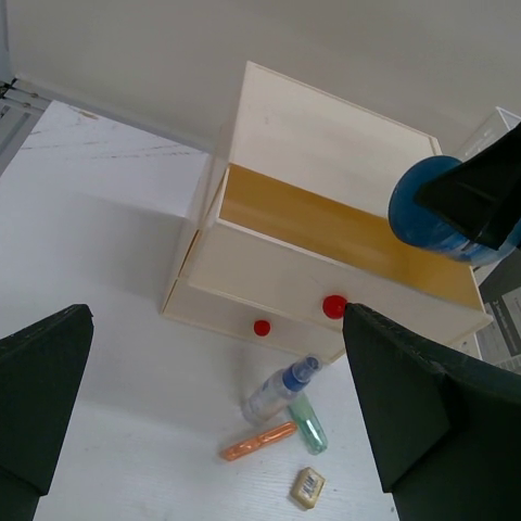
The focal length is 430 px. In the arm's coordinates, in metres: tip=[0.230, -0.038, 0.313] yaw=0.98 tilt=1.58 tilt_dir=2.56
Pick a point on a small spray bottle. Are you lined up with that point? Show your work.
Small spray bottle: at (287, 382)
Spot straight below the gripper: (108, 493)
Offset right in the picture ≈ 0.135 m
Offset up in the picture ≈ 0.084 m
Picture right, in the arm's axes = (cos(yaw), sin(yaw)) = (cos(0.98), sin(0.98)) = (0.557, 0.830)
Picture up, in the arm's axes = (-sin(yaw), cos(yaw)) = (-0.830, 0.557)
Move = offset right * picture right + offset up * picture up = 0.135 * (0.557, 0.830) + 0.084 * (-0.830, 0.557) = (0.005, 0.159) m
New position = tip + move = (0.230, -0.038) + (0.005, 0.159) = (0.235, 0.121) m
Length of the move = sqrt(0.005^2 + 0.159^2) = 0.159 m
Lined up (within 0.02 m)? 0.159 >= 0.02, so no
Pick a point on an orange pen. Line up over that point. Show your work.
Orange pen: at (279, 433)
Spot straight below the gripper: (108, 493)
Offset right in the picture ≈ 0.160 m
Offset up in the picture ≈ 0.063 m
Picture right, in the arm's axes = (cos(yaw), sin(yaw)) = (cos(0.98), sin(0.98)) = (0.557, 0.830)
Picture up, in the arm's axes = (-sin(yaw), cos(yaw)) = (-0.830, 0.557)
Move = offset right * picture right + offset up * picture up = 0.160 * (0.557, 0.830) + 0.063 * (-0.830, 0.557) = (0.037, 0.168) m
New position = tip + move = (0.230, -0.038) + (0.037, 0.168) = (0.267, 0.130) m
Length of the move = sqrt(0.037^2 + 0.168^2) = 0.172 m
Already lined up (within 0.02 m)? 0.172 >= 0.02, so no
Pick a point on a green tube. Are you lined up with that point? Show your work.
Green tube: at (301, 411)
Spot straight below the gripper: (108, 493)
Offset right in the picture ≈ 0.195 m
Offset up in the picture ≈ 0.093 m
Picture right, in the arm's axes = (cos(yaw), sin(yaw)) = (cos(0.98), sin(0.98)) = (0.557, 0.830)
Picture up, in the arm's axes = (-sin(yaw), cos(yaw)) = (-0.830, 0.557)
Move = offset right * picture right + offset up * picture up = 0.195 * (0.557, 0.830) + 0.093 * (-0.830, 0.557) = (0.031, 0.214) m
New position = tip + move = (0.230, -0.038) + (0.031, 0.214) = (0.261, 0.176) m
Length of the move = sqrt(0.031^2 + 0.214^2) = 0.216 m
Lined up (within 0.02 m)? 0.216 >= 0.02, so no
